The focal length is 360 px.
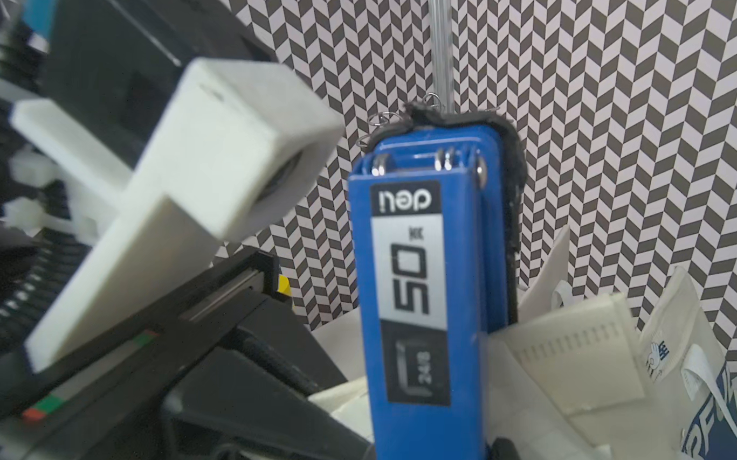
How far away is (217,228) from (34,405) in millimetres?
61

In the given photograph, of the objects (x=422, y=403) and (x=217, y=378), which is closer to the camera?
(x=422, y=403)

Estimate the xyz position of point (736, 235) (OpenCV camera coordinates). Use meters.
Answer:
(0.459, 0.006, 0.404)

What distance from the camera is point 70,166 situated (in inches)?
3.07

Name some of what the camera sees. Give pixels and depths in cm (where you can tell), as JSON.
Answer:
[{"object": "dark blue bags", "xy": [708, 448]}, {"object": "receipt", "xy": [579, 360]}, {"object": "blue stapler", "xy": [429, 308], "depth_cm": 6.2}]

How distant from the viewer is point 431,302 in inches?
2.43

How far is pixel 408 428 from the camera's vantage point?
0.067 m

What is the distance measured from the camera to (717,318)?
436 millimetres

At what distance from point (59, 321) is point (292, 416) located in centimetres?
6.2

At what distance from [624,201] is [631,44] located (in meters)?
0.197

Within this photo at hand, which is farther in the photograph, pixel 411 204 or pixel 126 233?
pixel 126 233

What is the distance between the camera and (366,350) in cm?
6.8

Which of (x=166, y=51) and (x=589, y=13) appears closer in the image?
(x=166, y=51)

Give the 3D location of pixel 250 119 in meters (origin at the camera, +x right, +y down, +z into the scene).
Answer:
(-0.020, -0.018, 0.068)

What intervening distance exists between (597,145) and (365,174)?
1.890ft

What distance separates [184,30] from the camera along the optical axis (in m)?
0.070

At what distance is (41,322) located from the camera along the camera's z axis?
107 mm

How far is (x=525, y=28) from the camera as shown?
559 millimetres
